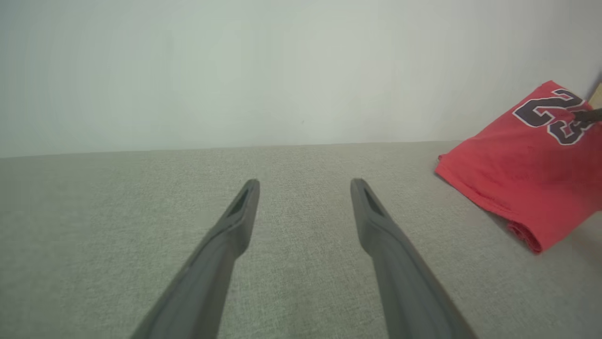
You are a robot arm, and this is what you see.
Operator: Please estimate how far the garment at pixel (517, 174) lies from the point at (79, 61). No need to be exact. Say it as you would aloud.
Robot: Sixty-nine centimetres.
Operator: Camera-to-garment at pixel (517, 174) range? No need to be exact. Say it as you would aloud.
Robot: Twenty-nine centimetres.
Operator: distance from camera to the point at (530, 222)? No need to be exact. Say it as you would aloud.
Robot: Twenty-four centimetres.
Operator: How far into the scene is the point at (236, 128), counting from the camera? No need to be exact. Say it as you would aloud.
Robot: Fifty-one centimetres.
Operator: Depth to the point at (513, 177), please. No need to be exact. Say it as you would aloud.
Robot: Twenty-nine centimetres.
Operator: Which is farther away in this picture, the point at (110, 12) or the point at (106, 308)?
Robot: The point at (110, 12).
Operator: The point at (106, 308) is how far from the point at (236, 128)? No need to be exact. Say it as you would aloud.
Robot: Forty-two centimetres.
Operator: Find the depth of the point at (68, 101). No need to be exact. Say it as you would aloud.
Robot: Thirty-eight centimetres.
